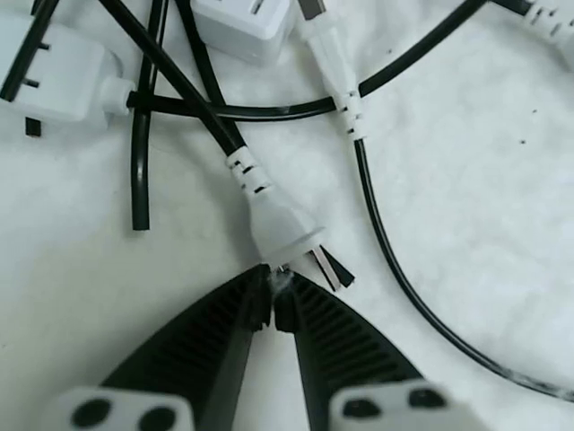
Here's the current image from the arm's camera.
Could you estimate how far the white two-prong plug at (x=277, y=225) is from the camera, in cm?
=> about 12.5 centimetres
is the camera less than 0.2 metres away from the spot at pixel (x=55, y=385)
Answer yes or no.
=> yes
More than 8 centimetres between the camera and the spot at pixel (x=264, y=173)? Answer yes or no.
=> yes
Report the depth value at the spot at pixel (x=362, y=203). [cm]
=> about 13.8 centimetres
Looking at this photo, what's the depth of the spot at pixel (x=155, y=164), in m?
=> about 0.141 metres
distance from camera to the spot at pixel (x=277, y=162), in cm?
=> about 14.0 centimetres
